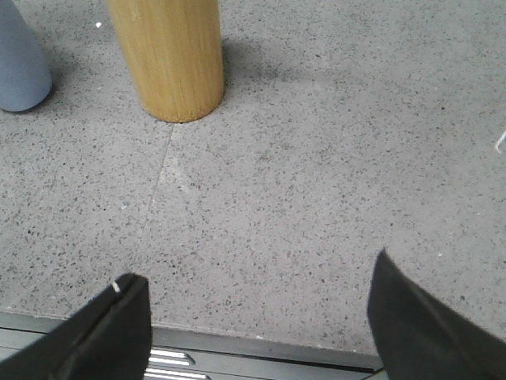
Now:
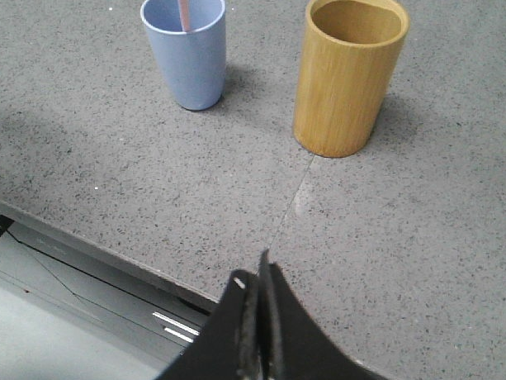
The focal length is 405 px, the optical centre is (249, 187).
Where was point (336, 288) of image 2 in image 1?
[222, 265]
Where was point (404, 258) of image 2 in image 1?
[287, 211]
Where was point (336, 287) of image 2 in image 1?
[221, 263]
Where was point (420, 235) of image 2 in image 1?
[299, 182]
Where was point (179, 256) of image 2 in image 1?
[32, 283]
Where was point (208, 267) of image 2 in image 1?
[70, 285]
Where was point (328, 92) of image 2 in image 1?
[156, 47]
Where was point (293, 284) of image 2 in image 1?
[174, 275]
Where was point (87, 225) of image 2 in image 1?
out of view
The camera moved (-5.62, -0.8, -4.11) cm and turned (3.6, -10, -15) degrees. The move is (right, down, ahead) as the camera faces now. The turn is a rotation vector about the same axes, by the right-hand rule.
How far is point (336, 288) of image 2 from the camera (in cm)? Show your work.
Same point in image 1: (222, 265)
Lens distortion: small
Without the rotation = (222, 265) rotated by (-3.6, 10, 15) degrees = (269, 291)
Disparity in x = 269 - 336 = -67 px
Pixels from centre = 269 - 249 = 20 px
Depth = (focal length * move right - pixels from centre * move ahead) / disparity = (405 * (-5.62) - 20 * (-4.11)) / (-67) = (-2276.1 - (-82.2)) / (-67) = -2193.9 / (-67) = 32.7 cm
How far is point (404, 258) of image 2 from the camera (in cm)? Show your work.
Same point in image 1: (287, 211)
Lens distortion: small
Without the rotation = (287, 211) rotated by (-3.6, 10, 15) degrees = (349, 256)
Disparity in x = 349 - 404 = -55 px
Pixels from centre = 349 - 249 = 100 px
Depth = (focal length * move right - pixels from centre * move ahead) / disparity = (405 * (-5.62) - 100 * (-4.11)) / (-55) = (-2276.1 - (-411)) / (-55) = -1865.1 / (-55) = 33.9 cm
